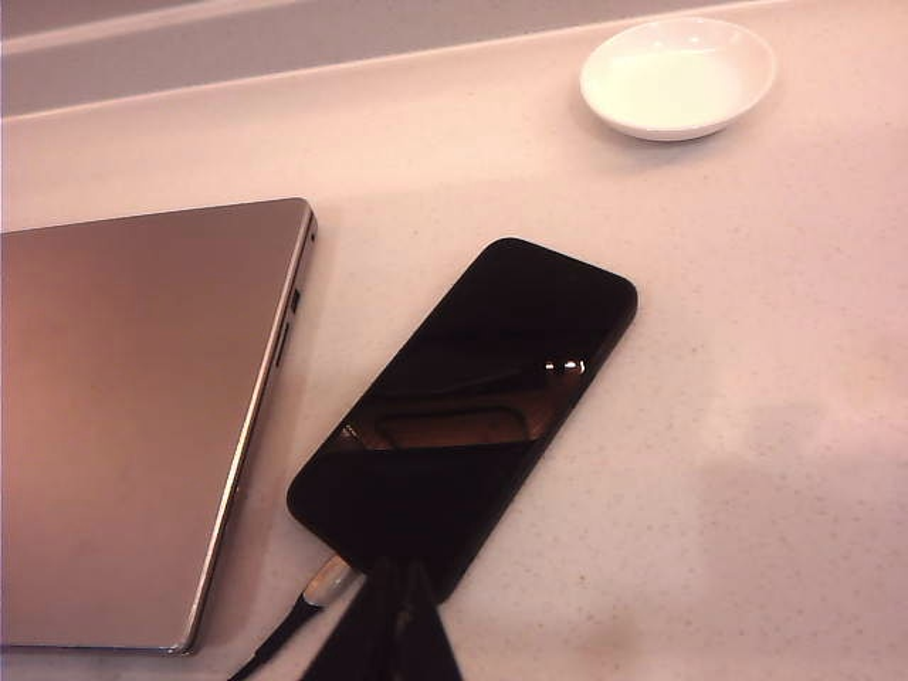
lateral and vertical gripper move to the small white shallow dish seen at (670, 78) = right: 12.2cm and up: 1.4cm
the phone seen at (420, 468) forward separation from the gripper tips along the tool axis = 12.8cm
the small white shallow dish depth along approach from fingertips = 33.7cm
